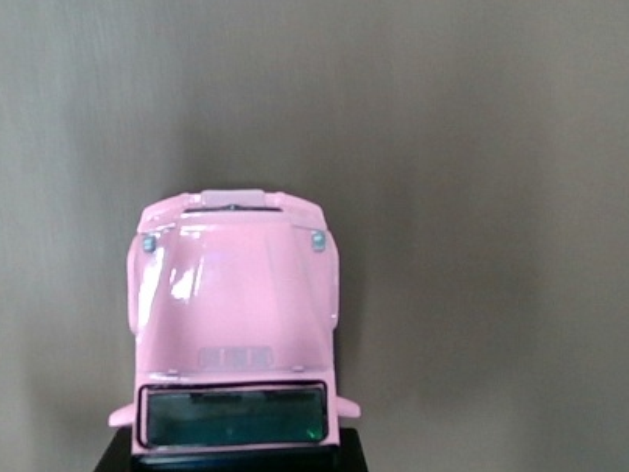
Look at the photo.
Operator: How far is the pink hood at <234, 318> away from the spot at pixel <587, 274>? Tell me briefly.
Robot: Around 4.4 inches.
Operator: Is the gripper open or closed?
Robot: It cannot be determined whether the gripper is open or closed, because its fingers are not clearly visible in the photo.
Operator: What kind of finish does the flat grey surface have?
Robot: The grey surface has a smooth, slightly glossy finish with soft, blurry reflections and shadows.
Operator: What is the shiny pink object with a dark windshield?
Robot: It is a toy vehicle resembling an off-road car.
